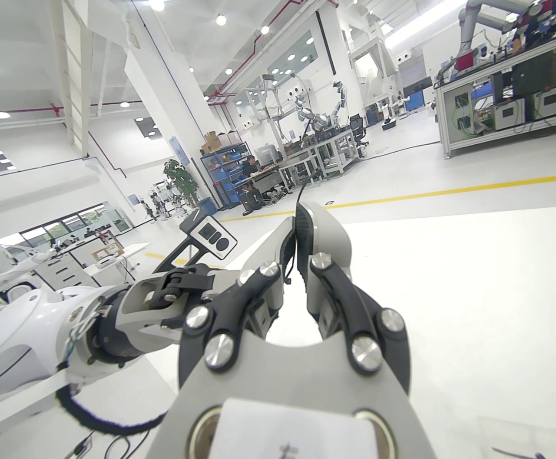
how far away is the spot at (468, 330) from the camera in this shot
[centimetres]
The spot at (468, 330) sits about 27.0 centimetres away.
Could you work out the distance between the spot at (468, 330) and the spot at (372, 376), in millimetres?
Roughly 329 millimetres in a straight line.
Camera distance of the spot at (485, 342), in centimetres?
I'd estimate 25.1 centimetres.
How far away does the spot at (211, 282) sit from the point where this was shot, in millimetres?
Maybe 147 millimetres.
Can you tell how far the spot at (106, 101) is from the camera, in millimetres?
That's 5393 millimetres.
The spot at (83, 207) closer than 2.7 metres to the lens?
nope
